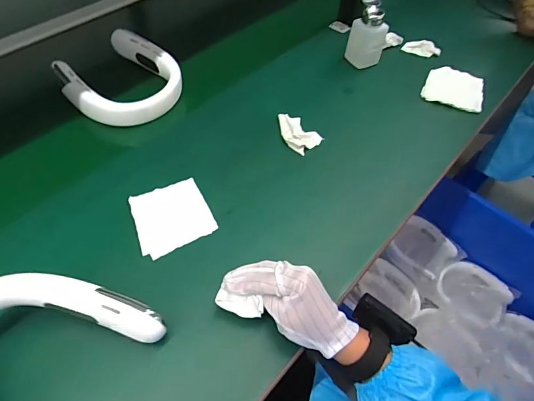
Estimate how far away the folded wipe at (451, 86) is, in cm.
69.0
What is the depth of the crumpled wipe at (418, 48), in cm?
77.1
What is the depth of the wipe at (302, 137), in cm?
62.0
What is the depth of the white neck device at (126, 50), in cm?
65.6
